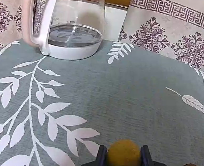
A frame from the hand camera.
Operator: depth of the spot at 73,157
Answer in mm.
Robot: 158 millimeters.
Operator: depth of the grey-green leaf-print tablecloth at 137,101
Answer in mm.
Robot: 257 millimeters.
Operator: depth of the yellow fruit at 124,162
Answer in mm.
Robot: 99 millimeters.
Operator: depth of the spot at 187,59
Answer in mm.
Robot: 499 millimeters.
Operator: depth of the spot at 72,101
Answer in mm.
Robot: 231 millimeters.
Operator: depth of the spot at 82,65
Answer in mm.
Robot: 327 millimeters.
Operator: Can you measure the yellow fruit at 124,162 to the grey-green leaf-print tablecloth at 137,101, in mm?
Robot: 166 millimeters.
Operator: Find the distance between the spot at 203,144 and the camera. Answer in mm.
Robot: 199 millimeters.
